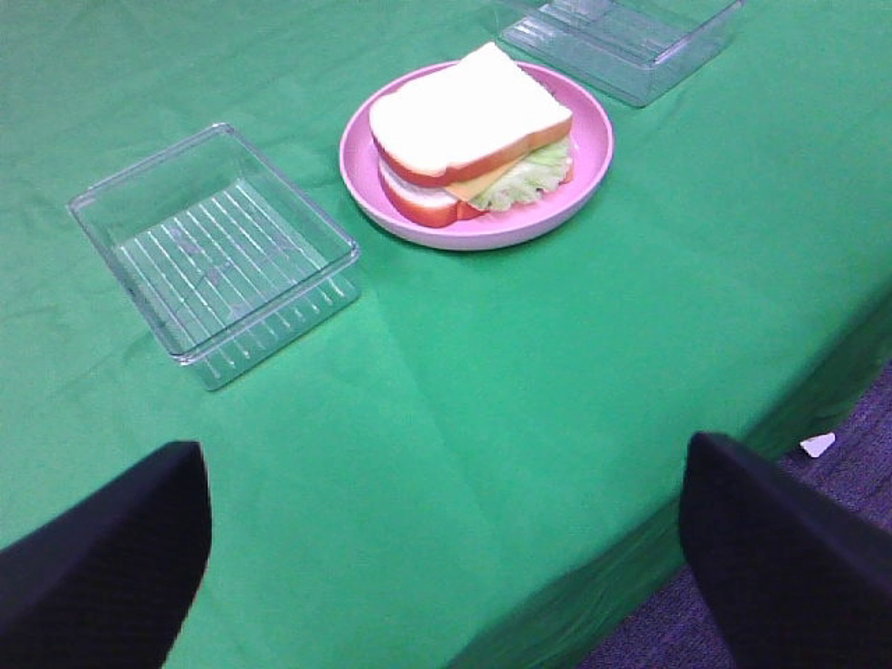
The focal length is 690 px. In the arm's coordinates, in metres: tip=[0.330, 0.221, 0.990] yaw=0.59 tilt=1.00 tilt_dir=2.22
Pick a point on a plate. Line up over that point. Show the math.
Plate: at (524, 222)
Spot straight below the gripper: below the image
Offset right in the image ≈ 0.040 m
Offset up in the image ≈ 0.284 m
Image right, in the arm's axes = (cos(yaw), sin(yaw)) = (cos(0.59), sin(0.59)) = (0.831, 0.556)
Image up, in the arm's axes = (-sin(yaw), cos(yaw)) = (-0.556, 0.831)
Move = offset right × image right + offset up × image up = 0.040 × (0.831, 0.556) + 0.284 × (-0.556, 0.831) = (-0.125, 0.258) m
New position = tip + move = (0.330, 0.221) + (-0.125, 0.258) = (0.205, 0.479) m
Distance to move = √((-0.125)² + 0.258²) = 0.287 m
Lined up already (within 0.02 m)? 0.287 ≥ 0.02, so no
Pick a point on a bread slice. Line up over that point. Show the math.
Bread slice: at (475, 114)
Spot straight below the gripper: below the image
Offset right in the image ≈ 0.009 m
Offset up in the image ≈ 0.366 m
Image right, in the arm's axes = (cos(yaw), sin(yaw)) = (cos(0.59), sin(0.59)) = (0.831, 0.556)
Image up, in the arm's axes = (-sin(yaw), cos(yaw)) = (-0.556, 0.831)
Move = offset right × image right + offset up × image up = 0.009 × (0.831, 0.556) + 0.366 × (-0.556, 0.831) = (-0.196, 0.309) m
New position = tip + move = (0.330, 0.221) + (-0.196, 0.309) = (0.134, 0.530) m
Distance to move = √((-0.196)² + 0.309²) = 0.366 m
Lined up already (within 0.02 m)? 0.366 ≥ 0.02, so no
